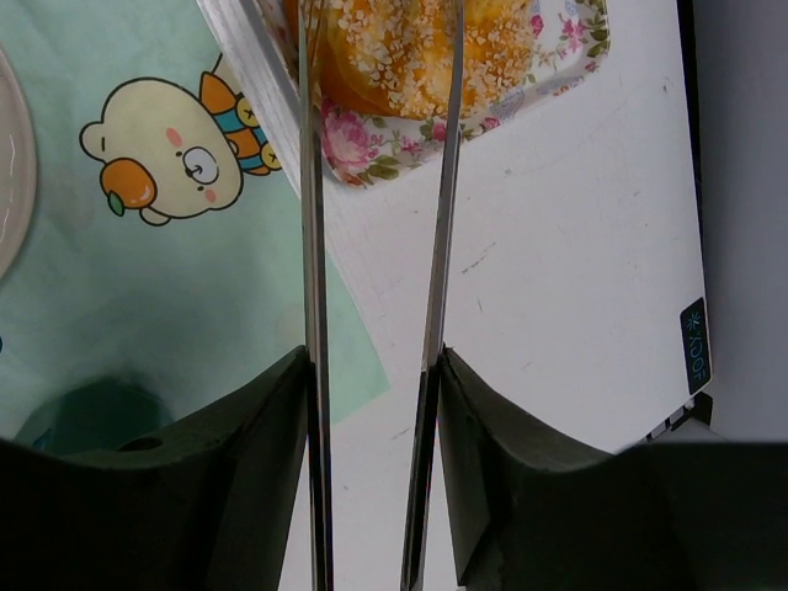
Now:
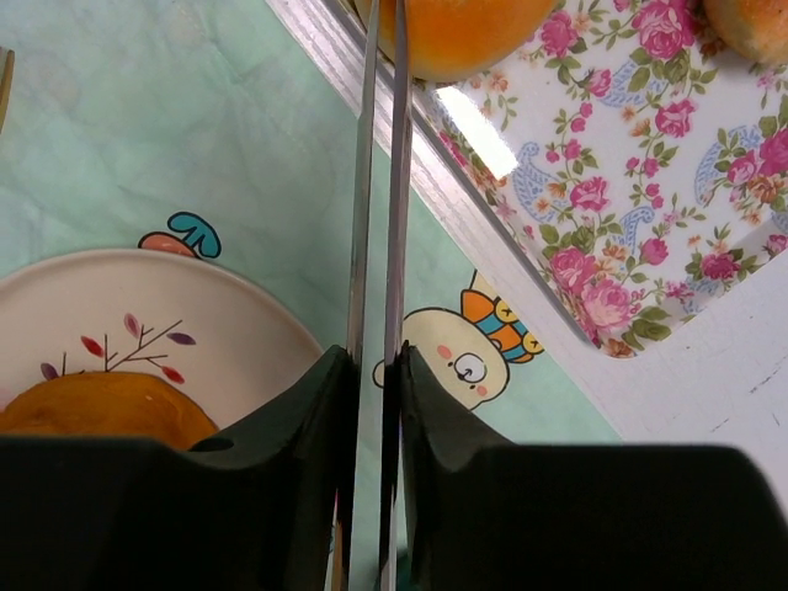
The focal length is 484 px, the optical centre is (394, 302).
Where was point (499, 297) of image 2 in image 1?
[242, 93]
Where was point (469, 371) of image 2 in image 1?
[199, 168]
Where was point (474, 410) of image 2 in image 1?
[200, 216]
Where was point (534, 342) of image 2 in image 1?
[273, 156]
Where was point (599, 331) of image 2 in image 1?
[337, 164]
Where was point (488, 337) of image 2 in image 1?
[225, 136]
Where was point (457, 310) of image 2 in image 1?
[194, 93]
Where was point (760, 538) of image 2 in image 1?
on the gripper
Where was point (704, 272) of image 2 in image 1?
[434, 136]
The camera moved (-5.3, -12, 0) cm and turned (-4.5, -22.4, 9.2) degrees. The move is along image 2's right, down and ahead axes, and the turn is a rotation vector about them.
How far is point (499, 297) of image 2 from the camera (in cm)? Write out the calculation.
In image 1: (242, 93)
Lens distortion: small
Without the rotation = (242, 93) rotated by (4.5, 22.4, -9.2) degrees = (400, 71)
Disparity in y = 71 - 297 = -226 px
Pixels from centre = 71 - 302 = -231 px
Depth = (focal length * move down - pixels from centre * move ahead) / disparity = (484 * (-12) - (-231) * 0) / (-226) = (-5808 - 0) / (-226) = -5808 / (-226) = 25.7 cm
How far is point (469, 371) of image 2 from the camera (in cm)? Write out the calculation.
In image 1: (199, 168)
Lens distortion: small
Without the rotation = (199, 168) rotated by (4.5, 22.4, -9.2) degrees = (375, 155)
Disparity in y = 155 - 371 = -216 px
Pixels from centre = 155 - 302 = -147 px
Depth = (focal length * move down - pixels from centre * move ahead) / disparity = (484 * (-12) - (-147) * 0) / (-216) = (-5808 - 0) / (-216) = -5808 / (-216) = 26.9 cm
